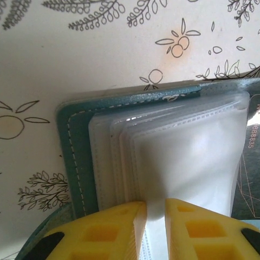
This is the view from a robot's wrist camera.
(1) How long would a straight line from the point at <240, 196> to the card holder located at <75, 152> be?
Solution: 9.9 centimetres
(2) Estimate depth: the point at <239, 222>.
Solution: 6.5 centimetres
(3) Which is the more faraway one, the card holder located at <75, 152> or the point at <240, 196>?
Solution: The point at <240, 196>
